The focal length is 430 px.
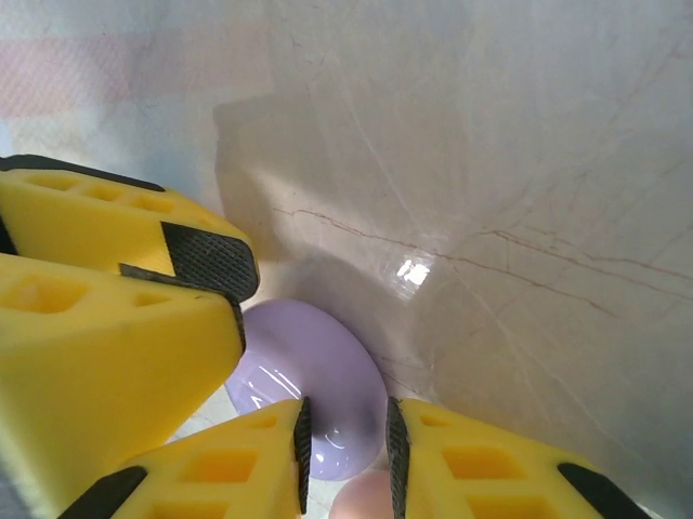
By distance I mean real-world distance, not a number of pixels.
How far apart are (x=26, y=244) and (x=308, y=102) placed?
7.4 cm

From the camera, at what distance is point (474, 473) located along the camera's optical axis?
0.070 meters

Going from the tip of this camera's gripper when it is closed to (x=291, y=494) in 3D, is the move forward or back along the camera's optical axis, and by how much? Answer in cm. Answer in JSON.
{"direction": "back", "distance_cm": 2.4}

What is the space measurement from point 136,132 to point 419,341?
0.113m

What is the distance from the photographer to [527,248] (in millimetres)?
66

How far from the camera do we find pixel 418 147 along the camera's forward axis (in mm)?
72

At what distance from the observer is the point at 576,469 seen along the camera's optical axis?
0.196 ft

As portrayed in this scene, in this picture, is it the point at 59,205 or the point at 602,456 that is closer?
the point at 602,456

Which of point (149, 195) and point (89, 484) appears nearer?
point (89, 484)

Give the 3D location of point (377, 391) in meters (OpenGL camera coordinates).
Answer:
(0.008, -0.030, -0.098)

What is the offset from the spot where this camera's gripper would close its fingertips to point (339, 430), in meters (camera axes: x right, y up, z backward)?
(-0.002, -0.003, -0.001)

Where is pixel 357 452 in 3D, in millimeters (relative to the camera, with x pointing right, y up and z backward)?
(4, -43, -96)

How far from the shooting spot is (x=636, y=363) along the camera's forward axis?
6.2cm

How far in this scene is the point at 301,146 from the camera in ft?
0.296

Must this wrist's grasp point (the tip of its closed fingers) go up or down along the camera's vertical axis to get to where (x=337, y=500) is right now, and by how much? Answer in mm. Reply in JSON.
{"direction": "down", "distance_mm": 32}

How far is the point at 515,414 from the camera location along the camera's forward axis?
81mm

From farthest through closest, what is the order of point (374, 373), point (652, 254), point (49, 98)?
point (49, 98)
point (374, 373)
point (652, 254)

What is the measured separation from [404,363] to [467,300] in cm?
2.6

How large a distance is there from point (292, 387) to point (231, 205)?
2.09 inches

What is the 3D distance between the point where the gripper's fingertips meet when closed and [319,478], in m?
0.024

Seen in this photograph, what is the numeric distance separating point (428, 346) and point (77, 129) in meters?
0.168

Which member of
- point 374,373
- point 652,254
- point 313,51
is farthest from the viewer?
point 374,373

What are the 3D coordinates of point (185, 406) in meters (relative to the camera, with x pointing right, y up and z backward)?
(-0.027, -0.025, -0.074)

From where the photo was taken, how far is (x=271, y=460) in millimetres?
64

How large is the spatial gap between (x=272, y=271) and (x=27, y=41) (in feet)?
0.495

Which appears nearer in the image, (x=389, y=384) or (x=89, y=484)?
(x=89, y=484)

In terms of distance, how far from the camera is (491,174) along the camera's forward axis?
0.065m
